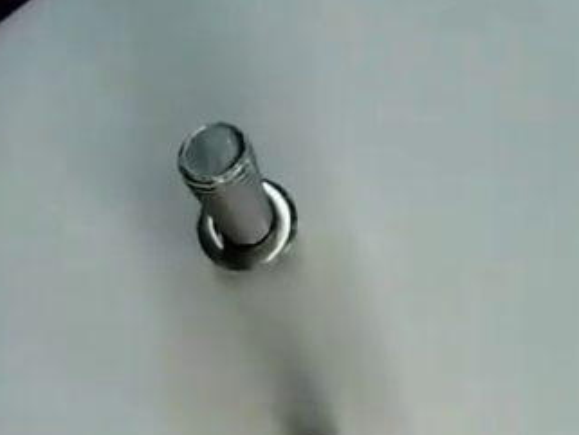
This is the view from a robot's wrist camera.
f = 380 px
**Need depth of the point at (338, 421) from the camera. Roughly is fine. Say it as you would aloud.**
Five inches.

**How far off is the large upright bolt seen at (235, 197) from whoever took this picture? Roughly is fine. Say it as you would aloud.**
Four inches.

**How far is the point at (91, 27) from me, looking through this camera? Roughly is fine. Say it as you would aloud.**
Nine inches.

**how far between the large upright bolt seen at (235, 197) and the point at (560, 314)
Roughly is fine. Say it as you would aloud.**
Six inches.

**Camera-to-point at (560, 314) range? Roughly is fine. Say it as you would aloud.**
Five inches.

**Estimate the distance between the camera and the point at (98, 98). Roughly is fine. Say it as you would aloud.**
Seven inches.

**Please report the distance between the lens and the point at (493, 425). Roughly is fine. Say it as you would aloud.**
Five inches.

